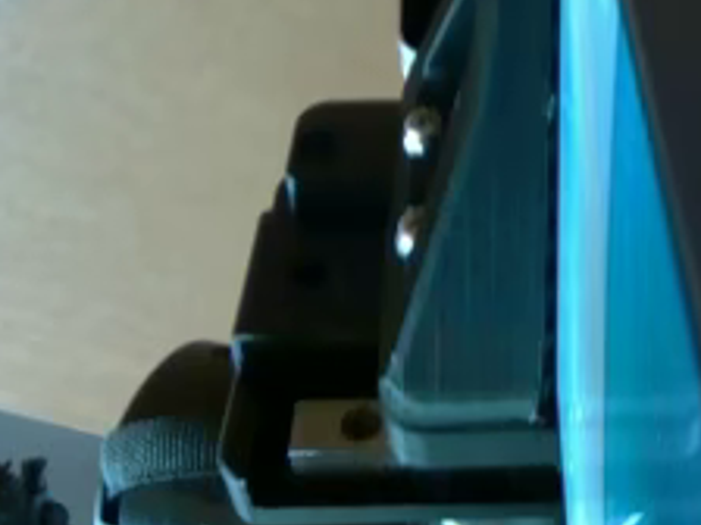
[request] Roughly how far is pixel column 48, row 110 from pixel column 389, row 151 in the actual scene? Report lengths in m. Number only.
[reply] 0.377
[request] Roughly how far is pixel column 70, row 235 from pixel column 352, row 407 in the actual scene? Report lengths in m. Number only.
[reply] 0.475
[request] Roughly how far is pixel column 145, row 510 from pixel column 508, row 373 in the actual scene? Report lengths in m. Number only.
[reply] 0.128
